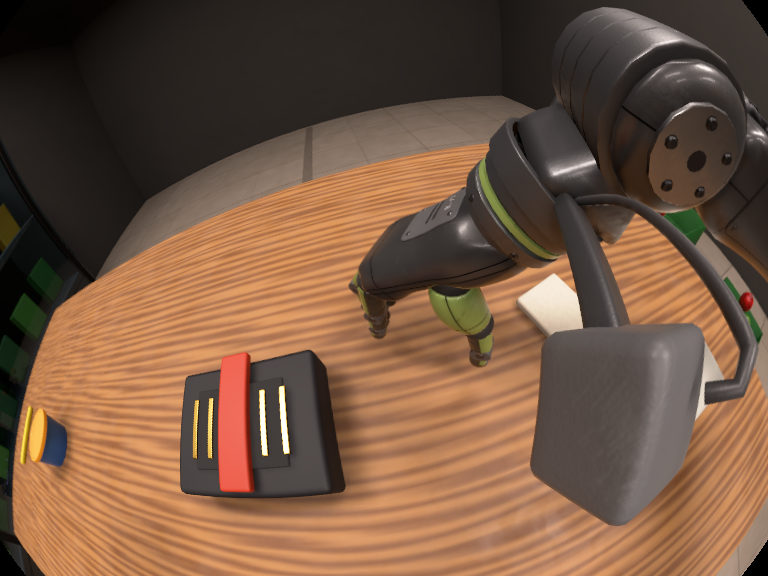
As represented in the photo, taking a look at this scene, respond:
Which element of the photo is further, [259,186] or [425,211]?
[259,186]

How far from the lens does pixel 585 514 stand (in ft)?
0.446

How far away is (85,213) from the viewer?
2.171 m

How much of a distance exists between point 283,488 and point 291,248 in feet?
1.091

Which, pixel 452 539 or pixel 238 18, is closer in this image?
pixel 452 539

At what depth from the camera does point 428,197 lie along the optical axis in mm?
437

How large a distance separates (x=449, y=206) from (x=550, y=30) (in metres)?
4.368

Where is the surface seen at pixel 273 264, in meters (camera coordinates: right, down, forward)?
(-0.166, -0.035, 0.392)

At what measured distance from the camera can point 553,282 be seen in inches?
11.05

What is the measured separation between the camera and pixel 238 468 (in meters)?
0.165

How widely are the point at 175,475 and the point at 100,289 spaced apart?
26.06 inches

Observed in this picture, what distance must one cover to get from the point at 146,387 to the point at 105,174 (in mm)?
5098

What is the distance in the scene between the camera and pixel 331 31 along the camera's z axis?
2.656 m

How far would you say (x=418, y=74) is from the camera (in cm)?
340.3

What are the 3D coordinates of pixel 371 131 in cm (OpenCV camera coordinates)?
(-15.3, -192.0, 302.6)

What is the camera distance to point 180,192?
3.224 meters

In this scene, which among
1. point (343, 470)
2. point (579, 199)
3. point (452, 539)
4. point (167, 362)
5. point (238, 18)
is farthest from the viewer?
point (238, 18)

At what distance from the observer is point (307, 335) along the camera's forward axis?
0.998ft

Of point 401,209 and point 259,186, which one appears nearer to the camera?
point 401,209

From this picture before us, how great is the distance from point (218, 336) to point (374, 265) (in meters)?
0.280

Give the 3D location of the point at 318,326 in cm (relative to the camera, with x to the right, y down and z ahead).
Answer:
(-7.5, 4.4, 31.0)

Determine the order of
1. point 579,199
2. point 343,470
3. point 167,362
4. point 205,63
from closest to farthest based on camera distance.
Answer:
point 579,199
point 343,470
point 167,362
point 205,63

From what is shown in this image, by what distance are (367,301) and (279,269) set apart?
0.783ft
